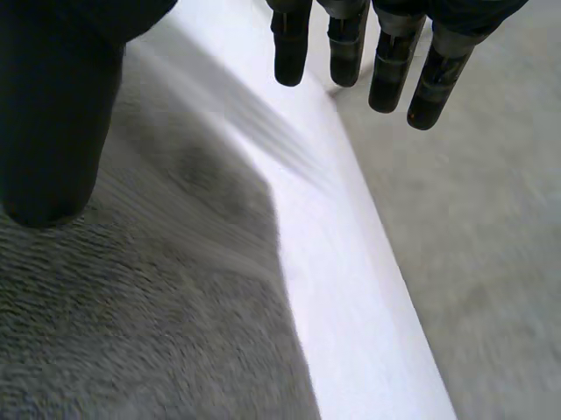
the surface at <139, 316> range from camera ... 0.170 m
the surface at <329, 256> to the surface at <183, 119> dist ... 0.221 m
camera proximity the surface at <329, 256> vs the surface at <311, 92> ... the surface at <329, 256>
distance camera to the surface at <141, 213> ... 0.200 m
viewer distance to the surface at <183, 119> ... 0.280 m
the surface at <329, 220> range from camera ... 0.453 m
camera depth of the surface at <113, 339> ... 0.154 m
